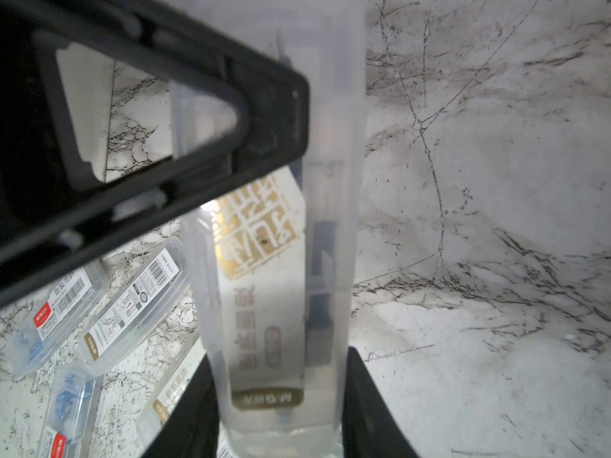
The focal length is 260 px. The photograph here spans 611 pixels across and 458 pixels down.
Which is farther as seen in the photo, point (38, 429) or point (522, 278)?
point (38, 429)

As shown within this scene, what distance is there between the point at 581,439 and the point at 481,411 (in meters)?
0.045

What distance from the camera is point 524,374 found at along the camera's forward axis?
169 millimetres

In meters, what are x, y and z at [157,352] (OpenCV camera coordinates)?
(-0.131, 0.102, 0.215)

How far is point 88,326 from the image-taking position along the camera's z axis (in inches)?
8.29

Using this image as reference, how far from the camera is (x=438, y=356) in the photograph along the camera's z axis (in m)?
0.177

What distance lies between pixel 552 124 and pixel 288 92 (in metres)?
0.208

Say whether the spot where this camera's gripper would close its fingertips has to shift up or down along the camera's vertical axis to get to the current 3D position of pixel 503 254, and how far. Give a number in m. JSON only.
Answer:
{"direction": "up", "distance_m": 0.034}

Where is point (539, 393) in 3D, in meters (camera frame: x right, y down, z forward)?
(0.133, 0.088, 0.167)

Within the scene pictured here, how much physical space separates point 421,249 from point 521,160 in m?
0.081

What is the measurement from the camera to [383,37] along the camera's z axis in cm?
20.9

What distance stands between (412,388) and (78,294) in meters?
0.286

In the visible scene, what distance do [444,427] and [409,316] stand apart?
0.063 m

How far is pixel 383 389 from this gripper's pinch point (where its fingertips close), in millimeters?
117

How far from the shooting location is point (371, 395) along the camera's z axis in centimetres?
7.4

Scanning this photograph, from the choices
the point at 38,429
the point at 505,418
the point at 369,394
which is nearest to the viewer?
the point at 369,394

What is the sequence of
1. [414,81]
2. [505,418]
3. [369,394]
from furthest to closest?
[414,81] > [505,418] > [369,394]

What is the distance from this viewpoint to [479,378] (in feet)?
0.566

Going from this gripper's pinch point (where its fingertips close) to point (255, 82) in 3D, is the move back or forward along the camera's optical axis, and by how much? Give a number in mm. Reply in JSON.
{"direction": "back", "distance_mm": 44}

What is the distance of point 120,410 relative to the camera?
0.215m

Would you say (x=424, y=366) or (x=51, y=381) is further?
(x=51, y=381)

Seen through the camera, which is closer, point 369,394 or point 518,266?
point 369,394

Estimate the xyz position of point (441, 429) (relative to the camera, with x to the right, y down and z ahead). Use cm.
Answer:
(8.3, 11.6, 17.3)

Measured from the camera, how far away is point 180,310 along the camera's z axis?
215 mm

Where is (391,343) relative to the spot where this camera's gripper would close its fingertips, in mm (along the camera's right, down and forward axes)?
(67, 24, 87)

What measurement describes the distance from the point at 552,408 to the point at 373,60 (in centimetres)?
24.1

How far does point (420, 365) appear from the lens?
17.9cm
